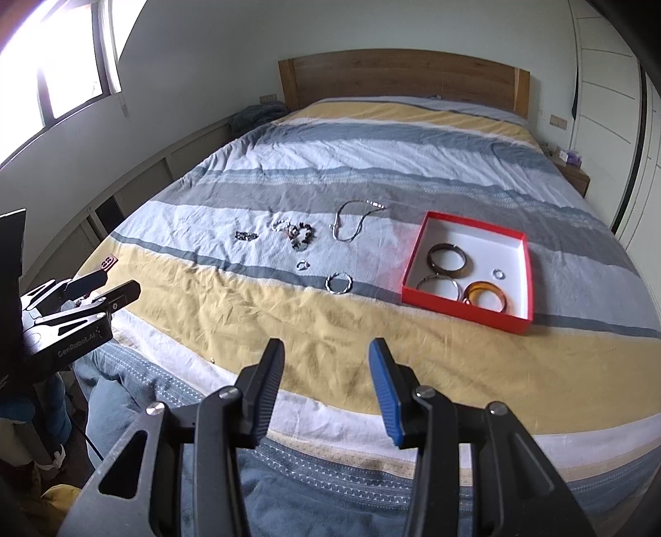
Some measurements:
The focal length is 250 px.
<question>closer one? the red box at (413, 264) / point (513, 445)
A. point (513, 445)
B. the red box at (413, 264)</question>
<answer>A. point (513, 445)</answer>
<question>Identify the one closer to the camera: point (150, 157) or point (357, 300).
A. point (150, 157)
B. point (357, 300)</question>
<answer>B. point (357, 300)</answer>
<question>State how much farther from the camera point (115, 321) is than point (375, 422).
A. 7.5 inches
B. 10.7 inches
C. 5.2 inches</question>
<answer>C. 5.2 inches</answer>
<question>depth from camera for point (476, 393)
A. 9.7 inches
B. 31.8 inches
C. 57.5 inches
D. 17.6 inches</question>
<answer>A. 9.7 inches</answer>
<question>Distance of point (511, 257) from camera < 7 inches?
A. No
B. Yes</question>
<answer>A. No</answer>
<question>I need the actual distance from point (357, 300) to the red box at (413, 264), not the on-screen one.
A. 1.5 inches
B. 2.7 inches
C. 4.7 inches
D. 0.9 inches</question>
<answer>C. 4.7 inches</answer>
